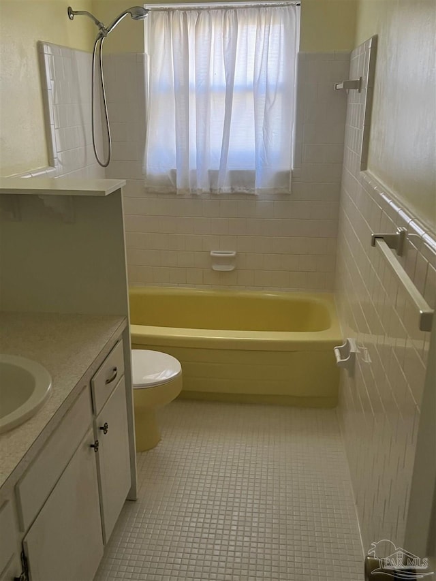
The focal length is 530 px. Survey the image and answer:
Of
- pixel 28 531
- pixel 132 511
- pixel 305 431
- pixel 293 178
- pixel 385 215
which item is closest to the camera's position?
pixel 28 531

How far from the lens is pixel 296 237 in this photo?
3441mm

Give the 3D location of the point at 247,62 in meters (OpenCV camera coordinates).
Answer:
(0.17, -1.35, 3.13)

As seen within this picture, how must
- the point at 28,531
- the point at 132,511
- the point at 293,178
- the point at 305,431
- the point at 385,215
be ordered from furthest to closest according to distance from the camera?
the point at 293,178
the point at 305,431
the point at 132,511
the point at 385,215
the point at 28,531

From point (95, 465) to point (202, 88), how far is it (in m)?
2.32

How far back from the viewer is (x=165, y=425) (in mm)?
2857

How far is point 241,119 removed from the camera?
3.22 metres

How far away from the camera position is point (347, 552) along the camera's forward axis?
2.03 metres

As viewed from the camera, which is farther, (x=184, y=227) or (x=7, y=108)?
(x=184, y=227)

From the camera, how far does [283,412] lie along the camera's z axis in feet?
9.82

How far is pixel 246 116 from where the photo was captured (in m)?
3.21

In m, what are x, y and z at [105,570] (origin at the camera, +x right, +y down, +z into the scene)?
(-0.41, 1.02, 1.94)

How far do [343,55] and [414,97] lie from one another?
5.75ft

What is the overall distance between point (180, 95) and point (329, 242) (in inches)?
51.4

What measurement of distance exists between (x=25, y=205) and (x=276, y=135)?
1.80 metres

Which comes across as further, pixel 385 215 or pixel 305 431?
pixel 305 431

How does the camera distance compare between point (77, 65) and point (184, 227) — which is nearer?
point (77, 65)

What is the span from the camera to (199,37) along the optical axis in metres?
3.12

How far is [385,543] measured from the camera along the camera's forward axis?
1.59 m

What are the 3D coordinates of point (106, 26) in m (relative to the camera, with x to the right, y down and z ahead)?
(-0.67, -1.58, 3.19)

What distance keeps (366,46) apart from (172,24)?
4.08 feet

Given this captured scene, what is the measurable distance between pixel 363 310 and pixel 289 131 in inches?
57.5

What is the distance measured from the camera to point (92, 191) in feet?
5.69
